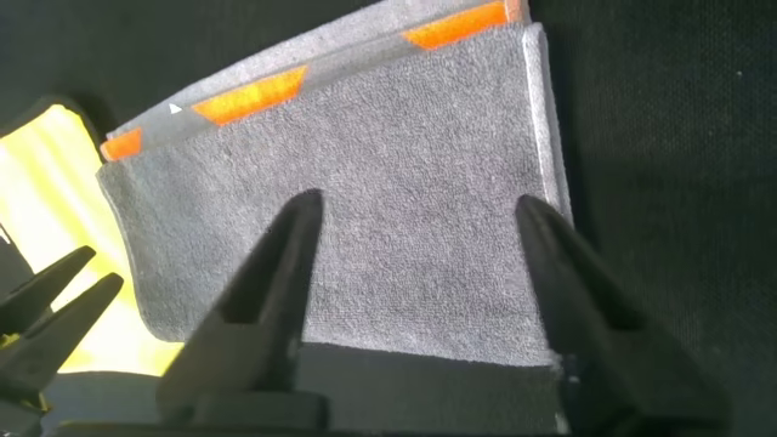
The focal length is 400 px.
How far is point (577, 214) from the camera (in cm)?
18.5
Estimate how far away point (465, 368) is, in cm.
24.3
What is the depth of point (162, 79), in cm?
27.2
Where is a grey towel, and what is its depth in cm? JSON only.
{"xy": [421, 140], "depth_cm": 19.9}
